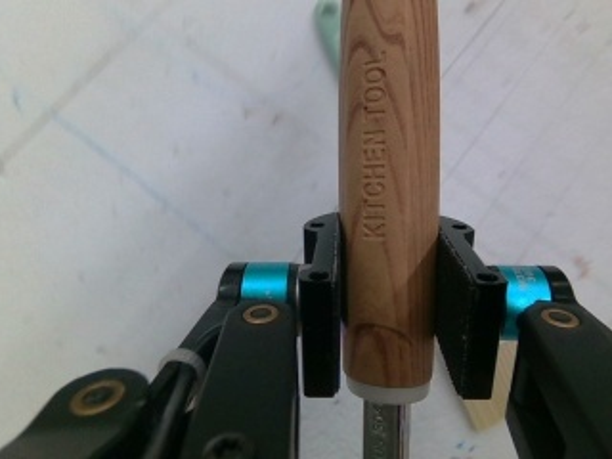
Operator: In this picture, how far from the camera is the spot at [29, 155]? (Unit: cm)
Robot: 19.1 cm
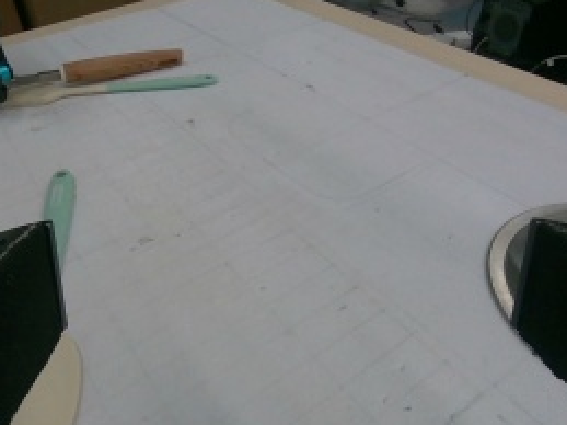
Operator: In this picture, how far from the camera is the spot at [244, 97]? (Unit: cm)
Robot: 43.5 cm
